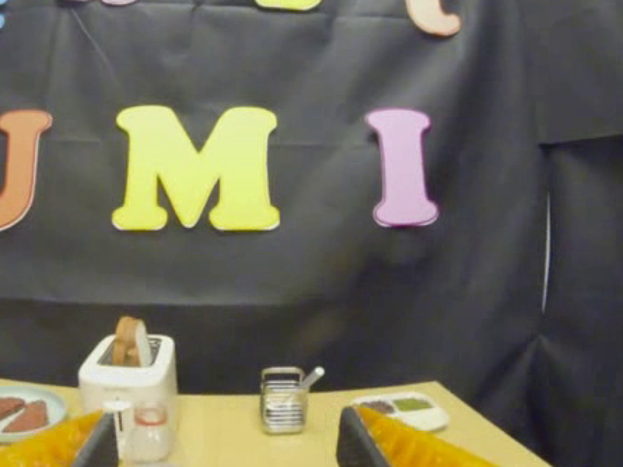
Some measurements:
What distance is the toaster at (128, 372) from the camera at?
About 54.8 cm
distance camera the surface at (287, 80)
About 97.0 cm
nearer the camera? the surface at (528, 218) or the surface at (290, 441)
The surface at (290, 441)
